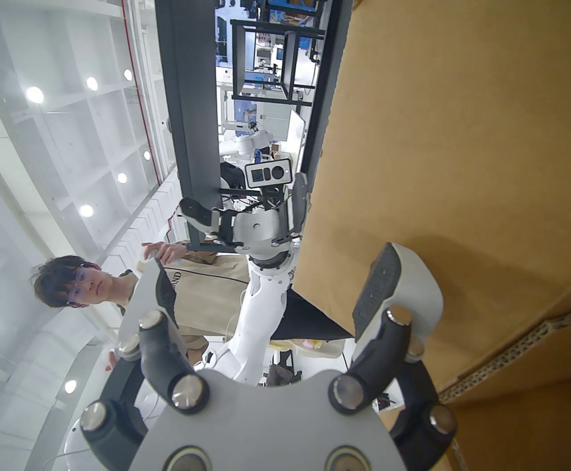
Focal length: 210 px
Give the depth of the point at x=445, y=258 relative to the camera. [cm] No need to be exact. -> 10 cm
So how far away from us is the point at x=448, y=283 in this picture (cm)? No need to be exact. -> 10 cm
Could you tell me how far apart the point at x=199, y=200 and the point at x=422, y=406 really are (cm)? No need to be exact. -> 55 cm
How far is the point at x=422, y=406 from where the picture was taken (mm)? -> 67 mm
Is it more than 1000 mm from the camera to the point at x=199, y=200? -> No
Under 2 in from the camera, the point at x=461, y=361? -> No
